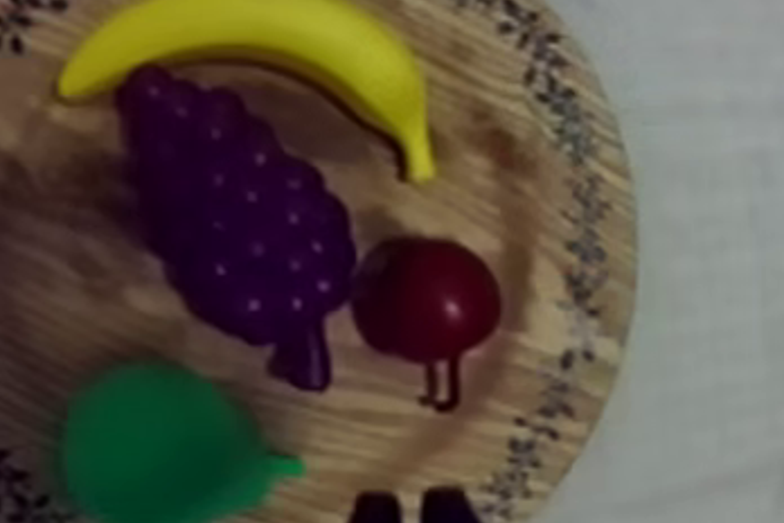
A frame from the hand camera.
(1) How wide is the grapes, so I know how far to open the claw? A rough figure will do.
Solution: 0.07 m
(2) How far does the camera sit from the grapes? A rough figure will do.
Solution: 0.31 m
